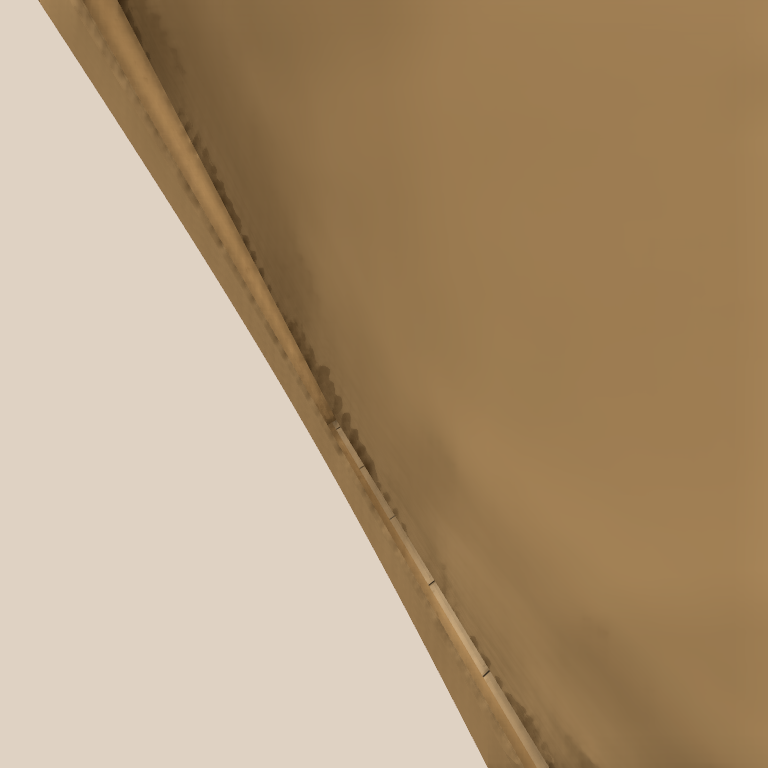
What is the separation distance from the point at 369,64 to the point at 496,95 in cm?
8.2

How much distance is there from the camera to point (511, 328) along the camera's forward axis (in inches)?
5.67

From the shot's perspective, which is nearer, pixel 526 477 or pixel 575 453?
pixel 575 453

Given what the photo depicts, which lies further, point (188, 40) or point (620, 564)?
point (188, 40)

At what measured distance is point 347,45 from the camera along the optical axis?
14.5cm

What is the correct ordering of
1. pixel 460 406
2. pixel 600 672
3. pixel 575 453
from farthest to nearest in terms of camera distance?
pixel 600 672 → pixel 460 406 → pixel 575 453

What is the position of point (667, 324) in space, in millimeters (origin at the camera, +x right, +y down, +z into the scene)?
(83, -18, 87)

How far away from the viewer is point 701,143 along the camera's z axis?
0.064 meters

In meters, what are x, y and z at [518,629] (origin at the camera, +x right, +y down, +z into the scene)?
(0.215, 0.393, 0.472)

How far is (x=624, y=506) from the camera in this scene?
0.138 meters

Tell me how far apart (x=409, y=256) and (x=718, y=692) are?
0.928ft

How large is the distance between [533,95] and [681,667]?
27.8 centimetres

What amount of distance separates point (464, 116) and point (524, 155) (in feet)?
0.102

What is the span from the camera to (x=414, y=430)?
1.352 ft

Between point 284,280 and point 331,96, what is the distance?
739 mm

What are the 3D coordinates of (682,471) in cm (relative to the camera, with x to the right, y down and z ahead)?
(10.6, 3.1, 10.5)

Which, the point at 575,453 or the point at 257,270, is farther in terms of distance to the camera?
the point at 257,270

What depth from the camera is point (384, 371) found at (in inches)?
15.49

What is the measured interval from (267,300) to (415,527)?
1.569 metres

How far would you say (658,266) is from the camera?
82 mm

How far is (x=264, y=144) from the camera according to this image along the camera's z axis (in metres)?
0.350

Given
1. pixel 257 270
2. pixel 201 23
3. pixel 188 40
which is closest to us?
pixel 201 23

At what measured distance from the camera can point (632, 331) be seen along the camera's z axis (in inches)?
3.79
